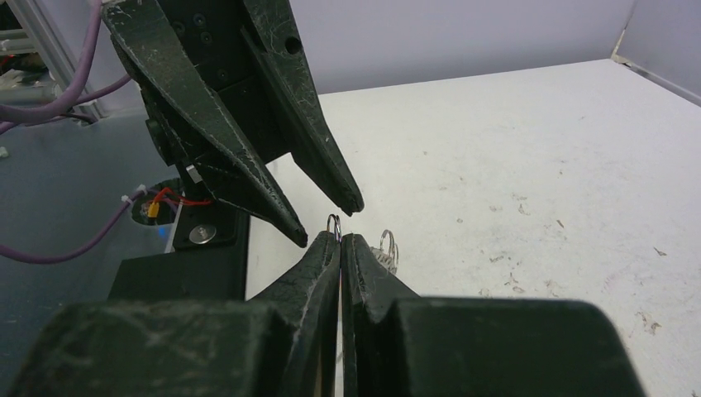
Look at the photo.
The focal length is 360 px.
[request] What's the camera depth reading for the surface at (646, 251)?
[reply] Approx. 0.363 meters.
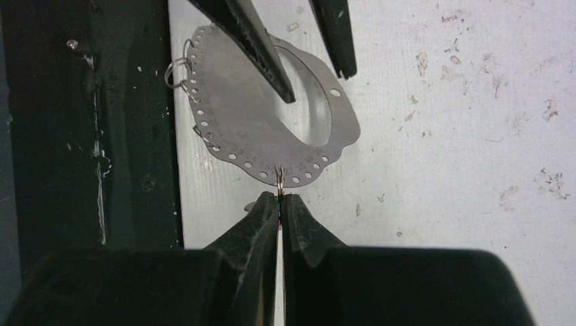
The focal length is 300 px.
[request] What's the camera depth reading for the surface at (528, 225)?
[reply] Approx. 0.278 meters.
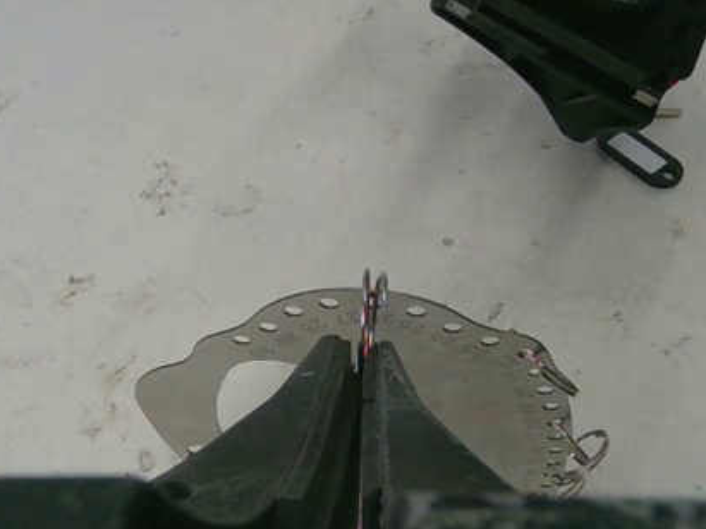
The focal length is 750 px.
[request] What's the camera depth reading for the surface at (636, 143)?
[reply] Approx. 0.372 meters.
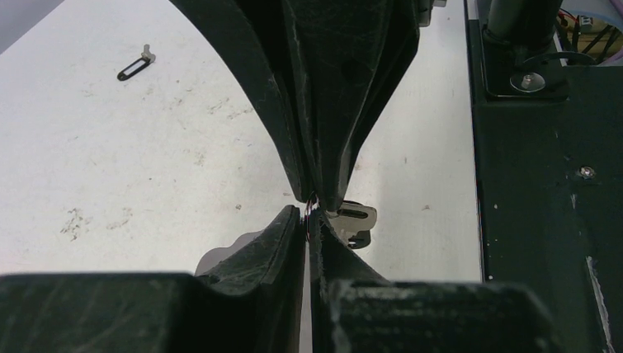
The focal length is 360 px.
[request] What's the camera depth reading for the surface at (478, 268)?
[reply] Approx. 0.244 meters.
